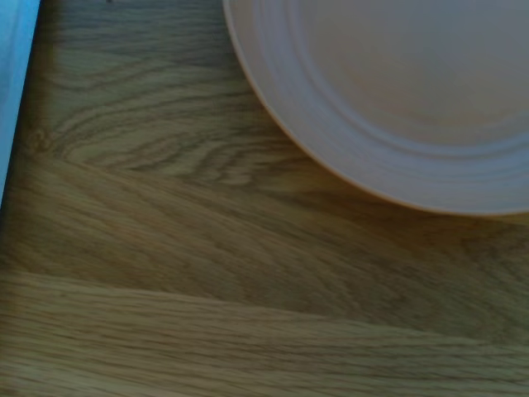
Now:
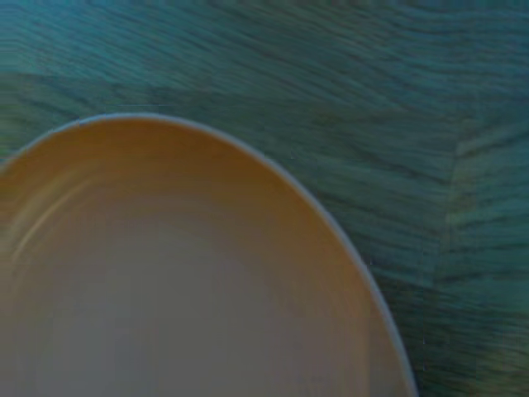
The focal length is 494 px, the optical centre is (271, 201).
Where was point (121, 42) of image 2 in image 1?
out of view
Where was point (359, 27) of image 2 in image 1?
out of view
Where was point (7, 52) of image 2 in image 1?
out of view
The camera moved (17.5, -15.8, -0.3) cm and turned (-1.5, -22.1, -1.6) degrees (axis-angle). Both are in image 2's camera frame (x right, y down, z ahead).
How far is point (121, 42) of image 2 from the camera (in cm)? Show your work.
In image 1: out of view, so can't triangulate
Estimated depth ≈ 19.3 cm
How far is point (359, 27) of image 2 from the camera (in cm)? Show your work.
In image 1: out of view, so can't triangulate
Estimated depth ≈ 15.7 cm
